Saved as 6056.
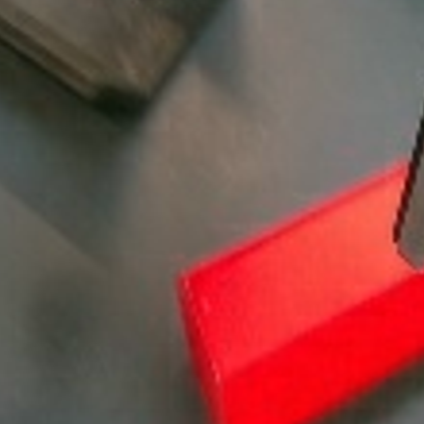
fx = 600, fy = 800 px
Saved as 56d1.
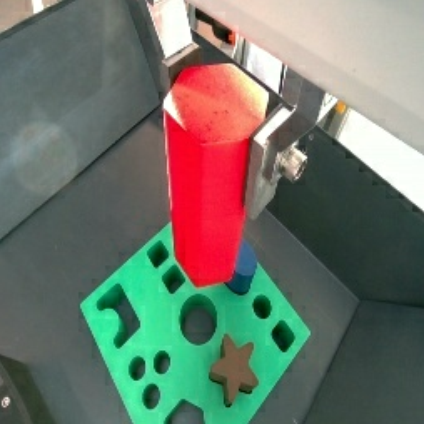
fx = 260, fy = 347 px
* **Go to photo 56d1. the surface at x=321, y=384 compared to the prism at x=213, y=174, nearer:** the prism at x=213, y=174
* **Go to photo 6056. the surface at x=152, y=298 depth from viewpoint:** 22.7 centimeters
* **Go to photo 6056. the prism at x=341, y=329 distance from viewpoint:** 17.5 centimeters
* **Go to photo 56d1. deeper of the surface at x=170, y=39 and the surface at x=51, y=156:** the surface at x=51, y=156
